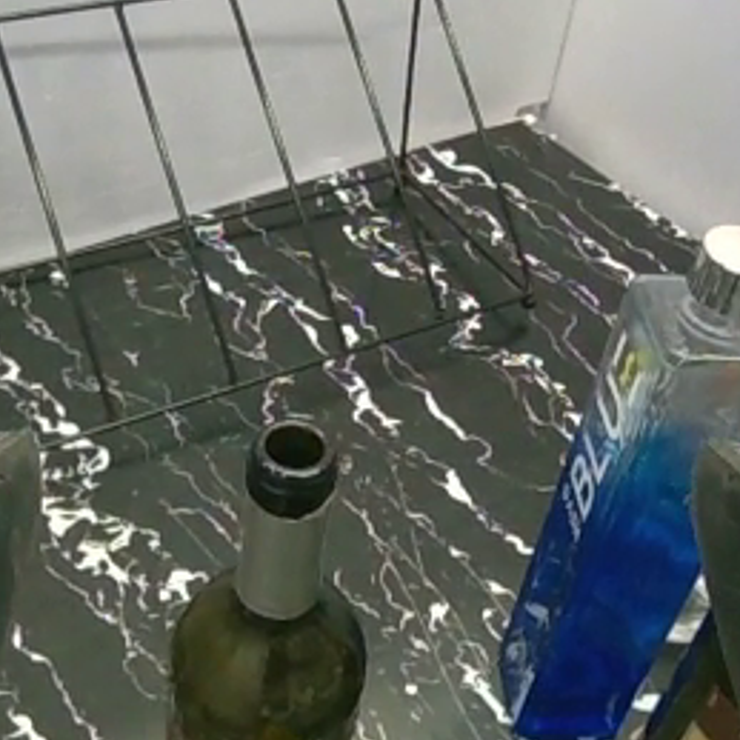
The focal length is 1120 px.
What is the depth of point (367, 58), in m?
0.974
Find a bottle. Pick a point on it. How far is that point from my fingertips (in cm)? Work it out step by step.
Where the fingertips would meet: pixel (364, 463), depth: about 14.9 cm
Bottle: pixel (270, 658), depth: about 38.5 cm
Ahead = object depth - fingertip depth = 38.5 - 14.9 = 23.6 cm
Right of the fingertips: about -3.6 cm
Down from the fingertips: about 9.6 cm
Straight-line distance = sqrt(ahead^2 + right^2 + down^2) = sqrt(23.6^2 + (-3.6)^2 + 9.6^2) = 25.7 cm
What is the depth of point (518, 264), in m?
0.939
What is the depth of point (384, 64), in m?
0.990
